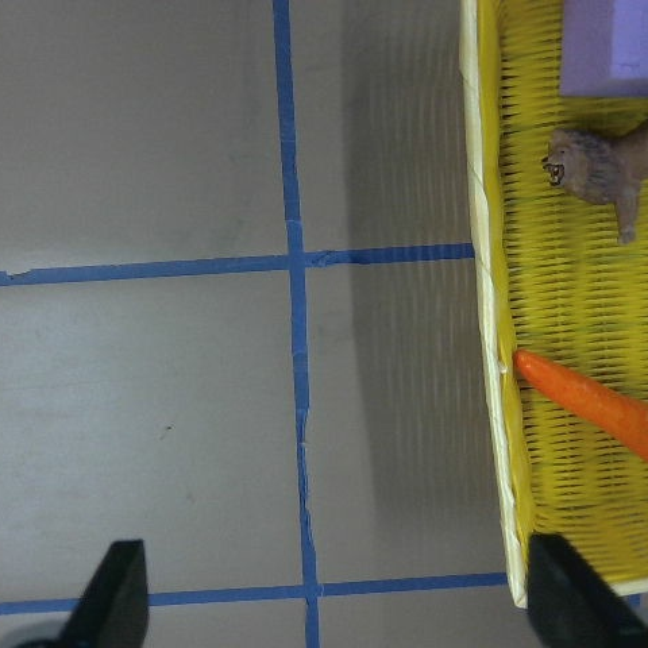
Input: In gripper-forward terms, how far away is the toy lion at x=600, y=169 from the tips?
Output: 21.9 centimetres.
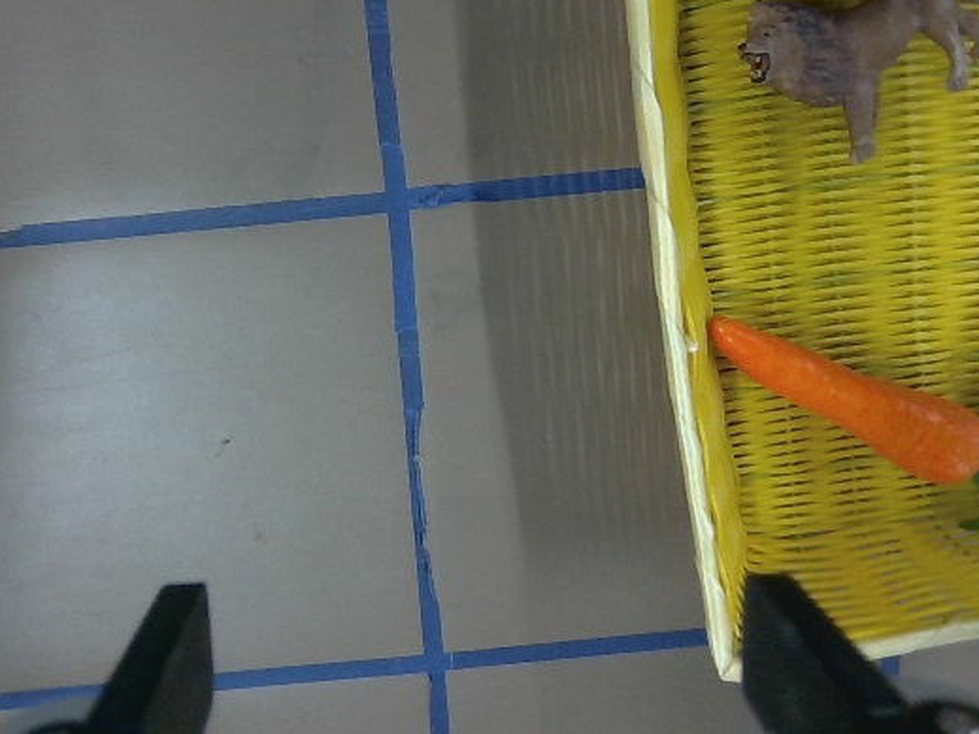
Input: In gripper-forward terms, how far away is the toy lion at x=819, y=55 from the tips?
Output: 21.3 centimetres.
